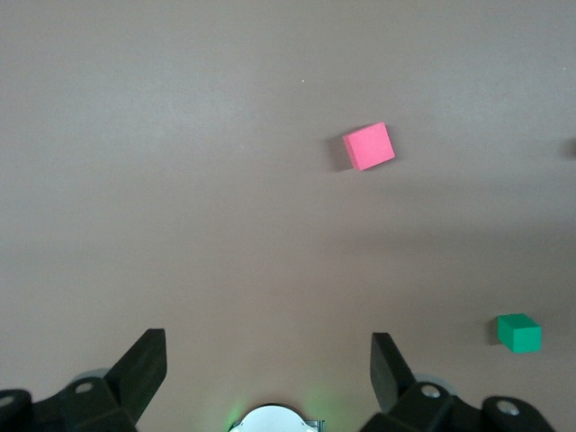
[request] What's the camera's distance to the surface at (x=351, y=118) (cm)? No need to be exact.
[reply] 59
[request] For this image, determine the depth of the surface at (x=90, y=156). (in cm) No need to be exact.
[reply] 61
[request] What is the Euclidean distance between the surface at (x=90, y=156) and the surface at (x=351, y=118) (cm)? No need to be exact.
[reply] 46
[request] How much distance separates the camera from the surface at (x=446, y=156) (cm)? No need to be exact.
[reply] 61
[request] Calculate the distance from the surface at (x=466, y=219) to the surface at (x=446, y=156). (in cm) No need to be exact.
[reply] 12
